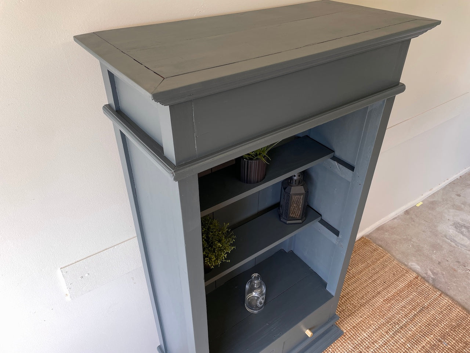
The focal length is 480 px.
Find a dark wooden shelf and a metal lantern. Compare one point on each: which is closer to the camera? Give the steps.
Dark wooden shelf: at (276, 173), depth ≈ 179.0 cm
Metal lantern: at (293, 199), depth ≈ 204.1 cm
Comparison: 179.0 < 204.1
Answer: dark wooden shelf
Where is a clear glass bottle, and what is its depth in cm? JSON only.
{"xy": [255, 294], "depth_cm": 219.4}
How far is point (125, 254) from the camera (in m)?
1.89
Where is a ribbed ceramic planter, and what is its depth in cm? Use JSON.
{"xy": [251, 170], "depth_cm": 169.8}
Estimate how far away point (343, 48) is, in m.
1.39
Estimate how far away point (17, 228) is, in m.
1.61
